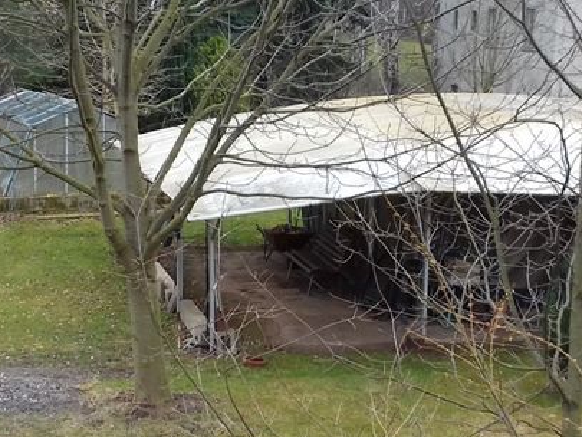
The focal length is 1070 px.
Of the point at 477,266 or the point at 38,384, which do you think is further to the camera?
the point at 38,384

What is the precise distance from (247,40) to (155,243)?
90.4 inches

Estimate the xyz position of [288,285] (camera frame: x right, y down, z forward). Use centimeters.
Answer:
(-4, 98, 1565)

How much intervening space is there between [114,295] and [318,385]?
4.83m

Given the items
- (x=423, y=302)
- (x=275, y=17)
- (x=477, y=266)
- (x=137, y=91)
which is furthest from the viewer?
(x=137, y=91)

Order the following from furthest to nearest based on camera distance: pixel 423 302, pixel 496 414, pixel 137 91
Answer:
1. pixel 137 91
2. pixel 423 302
3. pixel 496 414

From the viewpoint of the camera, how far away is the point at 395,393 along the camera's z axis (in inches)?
412

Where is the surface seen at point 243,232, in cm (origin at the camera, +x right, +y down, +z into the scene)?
(-87, 25, 1962)

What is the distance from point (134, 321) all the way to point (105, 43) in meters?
3.03

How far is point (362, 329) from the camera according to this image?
13.2 m

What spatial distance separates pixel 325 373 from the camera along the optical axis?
11.6 meters

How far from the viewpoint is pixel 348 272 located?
1507 cm

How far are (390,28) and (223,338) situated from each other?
624cm

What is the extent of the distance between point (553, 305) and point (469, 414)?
130 cm

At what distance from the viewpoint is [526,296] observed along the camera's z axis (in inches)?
499

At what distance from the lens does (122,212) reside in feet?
33.1

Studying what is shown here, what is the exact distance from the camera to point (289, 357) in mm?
12127

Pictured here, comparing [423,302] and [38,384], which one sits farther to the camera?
[38,384]

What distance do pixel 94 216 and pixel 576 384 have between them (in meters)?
16.8

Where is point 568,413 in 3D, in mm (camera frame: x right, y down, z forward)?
(1248, 877, 4833)

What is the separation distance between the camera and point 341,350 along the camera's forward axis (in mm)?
12333

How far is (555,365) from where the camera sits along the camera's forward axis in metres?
4.77
